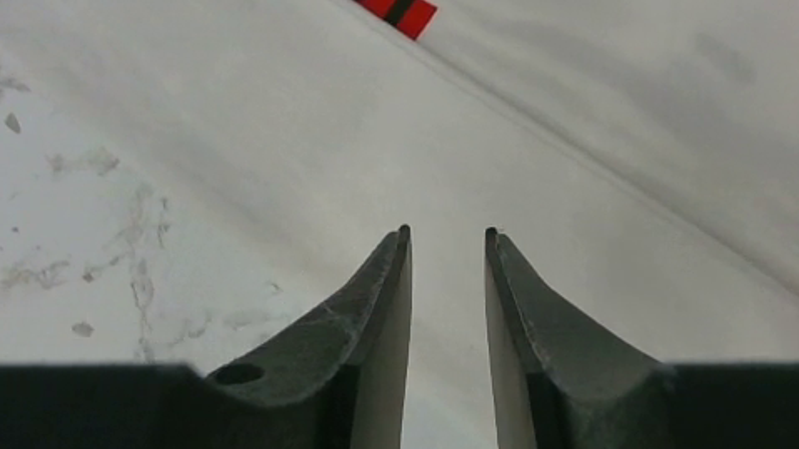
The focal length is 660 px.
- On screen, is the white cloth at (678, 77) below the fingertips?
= No.
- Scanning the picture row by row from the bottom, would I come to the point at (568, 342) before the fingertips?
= Yes.
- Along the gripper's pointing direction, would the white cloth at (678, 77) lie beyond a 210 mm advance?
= No.
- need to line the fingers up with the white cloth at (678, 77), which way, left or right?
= right
